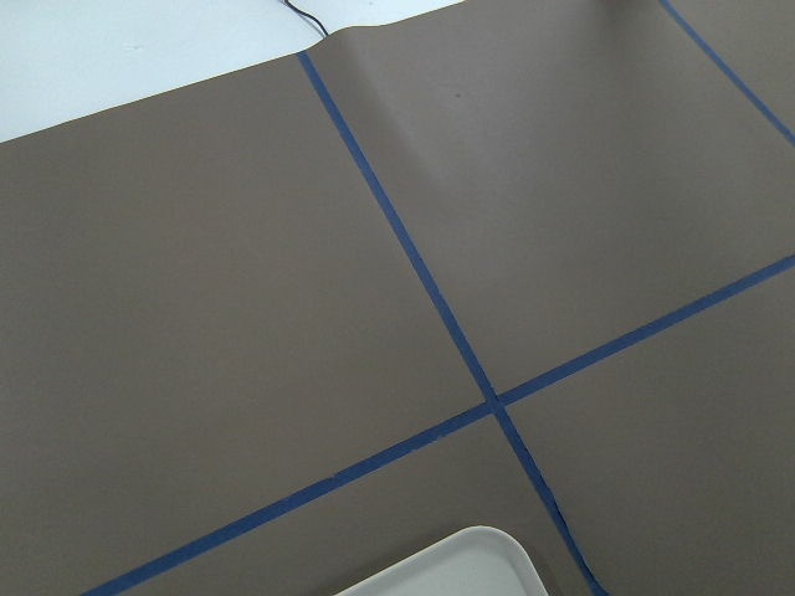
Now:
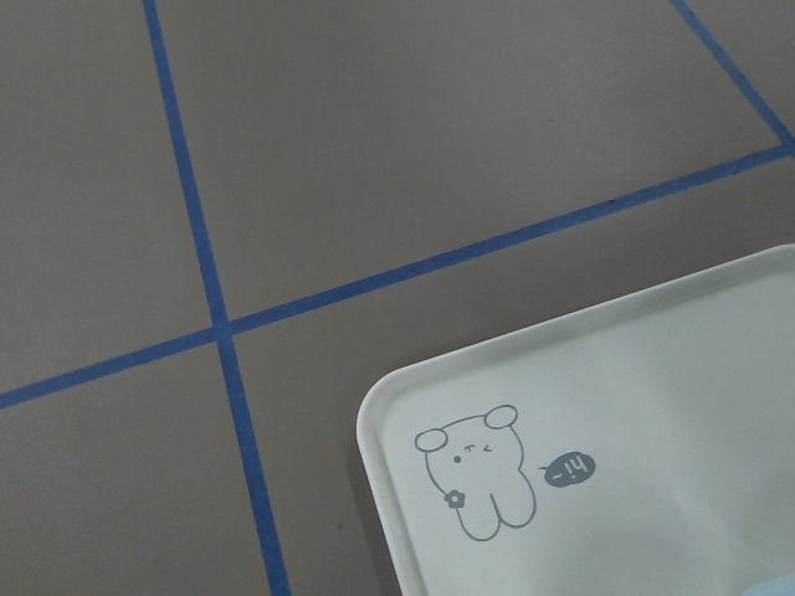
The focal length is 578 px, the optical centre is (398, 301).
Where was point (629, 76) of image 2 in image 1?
[354, 334]
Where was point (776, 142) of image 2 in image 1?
[479, 401]
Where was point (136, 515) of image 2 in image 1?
out of view
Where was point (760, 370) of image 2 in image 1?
out of view
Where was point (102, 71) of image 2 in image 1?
out of view
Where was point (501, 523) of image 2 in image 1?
out of view
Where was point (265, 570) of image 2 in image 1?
out of view
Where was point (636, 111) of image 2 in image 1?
[358, 374]
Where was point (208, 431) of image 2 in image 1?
out of view
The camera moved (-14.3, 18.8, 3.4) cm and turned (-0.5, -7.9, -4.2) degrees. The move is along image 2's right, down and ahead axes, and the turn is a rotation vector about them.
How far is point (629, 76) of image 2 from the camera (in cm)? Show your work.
In image 1: (354, 334)
Lens distortion: small
Without the rotation = (354, 334) rotated by (0.5, 7.9, 4.2) degrees = (432, 329)
Shift in y = 329 - 76 = 253 px
Pixels from centre = 329 - 301 = 28 px
Depth = (focal length * move down - pixels from centre * move ahead) / shift = (578 * 18.8 - 28 * 3.4) / 253 = (10866.4 - 95.2) / 253 = 10771.2 / 253 = 42.6 cm
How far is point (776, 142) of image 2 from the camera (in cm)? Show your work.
In image 1: (479, 401)
Lens distortion: small
Without the rotation = (479, 401) rotated by (0.5, 7.9, 4.2) degrees = (554, 407)
Shift in y = 407 - 142 = 265 px
Pixels from centre = 407 - 301 = 106 px
Depth = (focal length * move down - pixels from centre * move ahead) / shift = (578 * 18.8 - 106 * 3.4) / 265 = (10866.4 - 360.4) / 265 = 10506 / 265 = 39.6 cm
